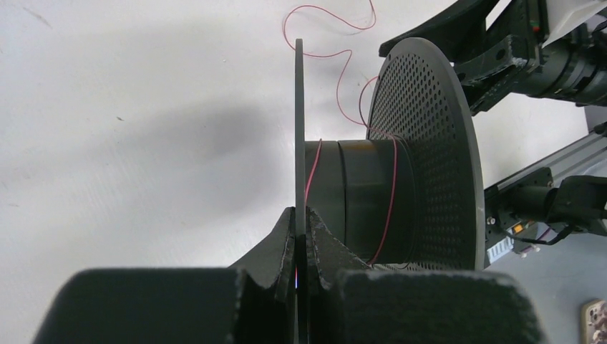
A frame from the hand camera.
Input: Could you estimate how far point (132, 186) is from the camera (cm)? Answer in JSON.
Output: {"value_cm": 34.7}
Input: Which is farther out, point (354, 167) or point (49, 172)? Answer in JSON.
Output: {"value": "point (49, 172)"}
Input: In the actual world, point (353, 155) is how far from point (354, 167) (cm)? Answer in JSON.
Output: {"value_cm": 0.9}
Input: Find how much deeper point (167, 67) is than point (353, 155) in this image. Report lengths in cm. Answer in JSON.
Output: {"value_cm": 18.1}
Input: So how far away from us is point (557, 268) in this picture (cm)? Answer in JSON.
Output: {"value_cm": 61.8}
